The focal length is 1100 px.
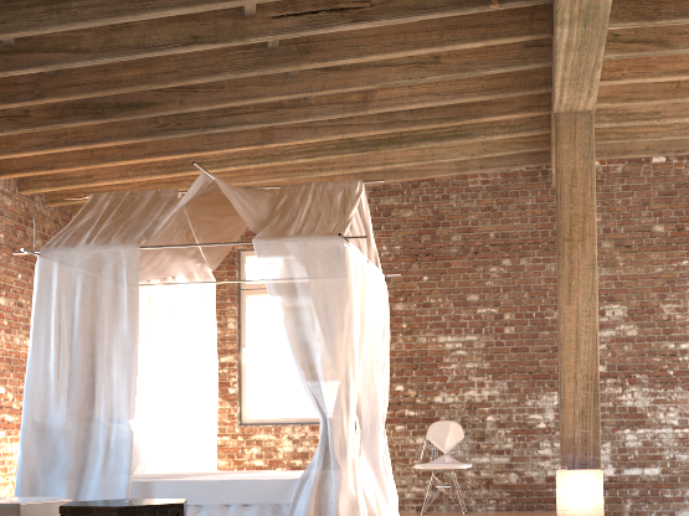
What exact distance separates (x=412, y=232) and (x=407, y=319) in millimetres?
865

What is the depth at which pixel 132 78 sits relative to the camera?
7.85 m

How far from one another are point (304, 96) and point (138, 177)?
8.53 feet

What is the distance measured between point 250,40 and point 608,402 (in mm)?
5276

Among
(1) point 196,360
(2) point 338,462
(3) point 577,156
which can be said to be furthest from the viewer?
(1) point 196,360

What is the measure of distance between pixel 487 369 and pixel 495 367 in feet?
0.28

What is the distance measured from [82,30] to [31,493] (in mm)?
3113

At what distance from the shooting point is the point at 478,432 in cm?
1054

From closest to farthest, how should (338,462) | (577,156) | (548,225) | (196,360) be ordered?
(338,462) → (577,156) → (196,360) → (548,225)

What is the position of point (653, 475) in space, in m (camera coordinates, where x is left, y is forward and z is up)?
(-2.94, 10.18, -2.06)

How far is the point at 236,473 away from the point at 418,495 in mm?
2959

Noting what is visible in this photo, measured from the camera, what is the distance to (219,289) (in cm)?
1124

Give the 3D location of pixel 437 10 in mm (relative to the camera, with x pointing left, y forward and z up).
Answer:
(-561, 6901, 1490)

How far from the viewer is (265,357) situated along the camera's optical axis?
438 inches

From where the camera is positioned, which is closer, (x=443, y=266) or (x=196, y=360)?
(x=196, y=360)

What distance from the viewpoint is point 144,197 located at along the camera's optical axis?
28.2 ft

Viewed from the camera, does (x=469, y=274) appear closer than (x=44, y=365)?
No

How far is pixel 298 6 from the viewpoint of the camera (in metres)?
7.07

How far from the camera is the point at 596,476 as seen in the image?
24.3 ft

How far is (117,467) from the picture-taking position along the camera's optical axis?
7.41 metres

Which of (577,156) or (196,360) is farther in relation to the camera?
(196,360)

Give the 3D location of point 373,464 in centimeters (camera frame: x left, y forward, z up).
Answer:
(-23, 861, -165)

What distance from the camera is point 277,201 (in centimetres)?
824
